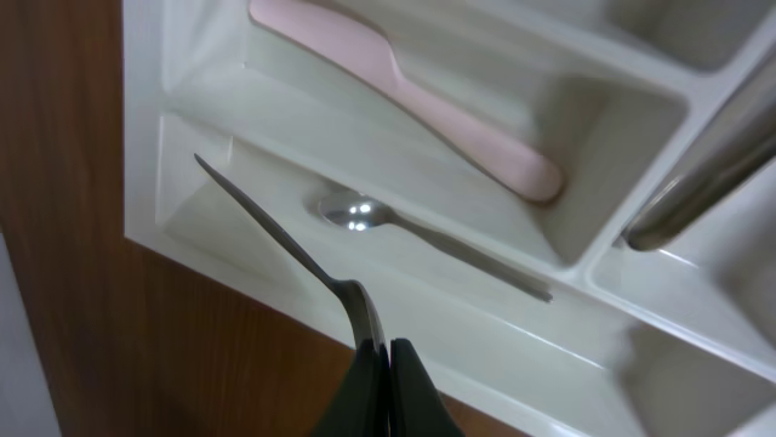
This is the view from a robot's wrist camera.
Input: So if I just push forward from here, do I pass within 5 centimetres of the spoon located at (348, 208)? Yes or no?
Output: yes
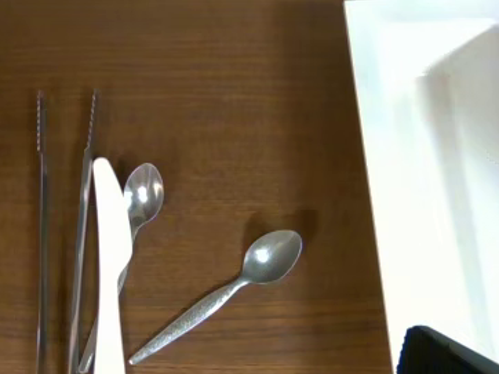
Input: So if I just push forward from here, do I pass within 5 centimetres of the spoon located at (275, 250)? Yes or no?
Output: no
